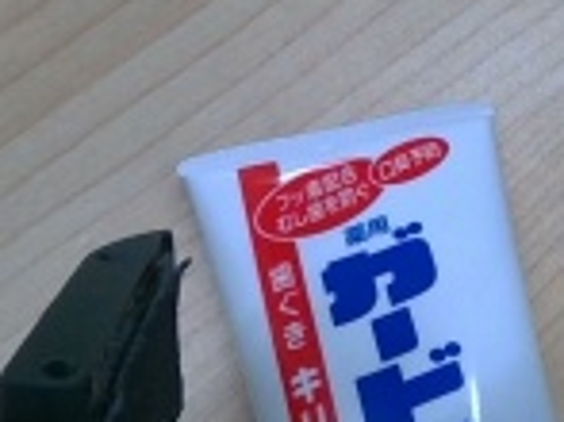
* **the spot at (51, 278) distance from viewpoint (metres):** 0.163
* **camera depth of the spot at (151, 40) (metres):** 0.176
* **the spot at (324, 189) depth value (metres):** 0.152
* **lens-to-tube at pixel (404, 420) distance (metres):** 0.131
